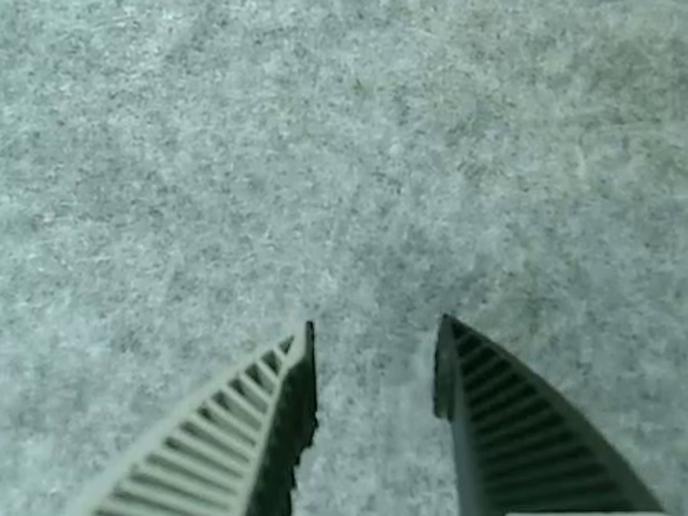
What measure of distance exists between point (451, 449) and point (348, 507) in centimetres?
2.7

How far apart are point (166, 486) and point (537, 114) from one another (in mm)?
119

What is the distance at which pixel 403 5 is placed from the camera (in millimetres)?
169

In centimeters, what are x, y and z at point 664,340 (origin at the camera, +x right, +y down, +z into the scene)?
(7.4, 1.9, 15.7)

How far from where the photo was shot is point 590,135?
6.39 inches

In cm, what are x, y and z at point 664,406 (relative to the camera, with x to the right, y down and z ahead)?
(7.3, 3.4, 15.6)

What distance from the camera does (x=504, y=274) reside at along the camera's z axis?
0.161 metres

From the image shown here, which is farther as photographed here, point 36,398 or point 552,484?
point 36,398

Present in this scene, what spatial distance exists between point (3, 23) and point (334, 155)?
0.090 m

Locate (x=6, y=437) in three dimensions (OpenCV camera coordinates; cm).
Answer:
(-7.8, 4.1, 16.8)

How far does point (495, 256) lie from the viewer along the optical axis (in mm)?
162

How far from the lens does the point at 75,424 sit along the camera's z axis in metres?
0.167

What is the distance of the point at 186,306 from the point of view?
168 mm

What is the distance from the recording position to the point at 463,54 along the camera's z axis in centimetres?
16.6

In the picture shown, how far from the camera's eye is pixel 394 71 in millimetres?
167

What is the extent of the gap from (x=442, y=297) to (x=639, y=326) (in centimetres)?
4.6

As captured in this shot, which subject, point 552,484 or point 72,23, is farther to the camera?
point 72,23

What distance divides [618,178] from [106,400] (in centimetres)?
13.1

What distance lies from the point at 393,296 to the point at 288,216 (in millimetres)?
32

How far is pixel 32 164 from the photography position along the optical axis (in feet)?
0.570

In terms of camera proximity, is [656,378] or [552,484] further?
[656,378]
